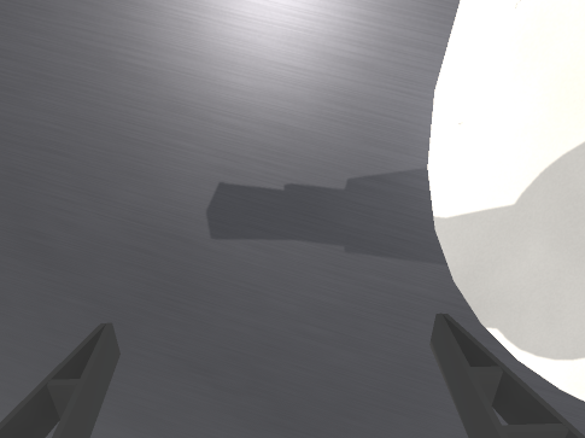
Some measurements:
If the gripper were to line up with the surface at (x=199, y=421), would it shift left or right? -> left
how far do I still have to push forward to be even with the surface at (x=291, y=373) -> 5.2cm
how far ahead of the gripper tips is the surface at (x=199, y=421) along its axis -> 7.1cm
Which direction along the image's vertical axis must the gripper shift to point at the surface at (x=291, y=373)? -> down
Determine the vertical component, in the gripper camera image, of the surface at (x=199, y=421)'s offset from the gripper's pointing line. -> down 14.2cm
